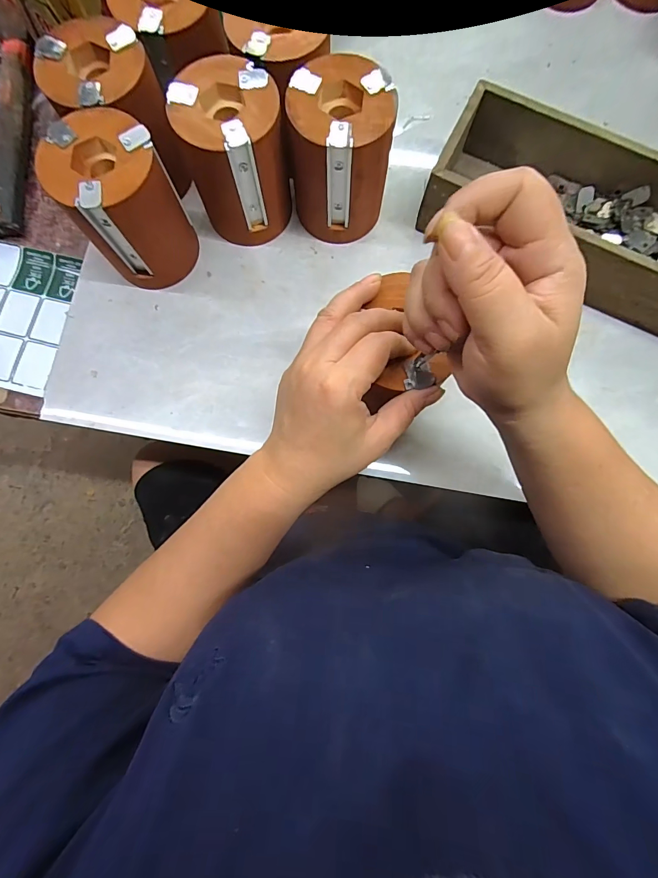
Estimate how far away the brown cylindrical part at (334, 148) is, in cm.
31.9
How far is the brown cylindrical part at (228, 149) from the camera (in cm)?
32.0
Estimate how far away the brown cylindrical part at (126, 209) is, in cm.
31.2
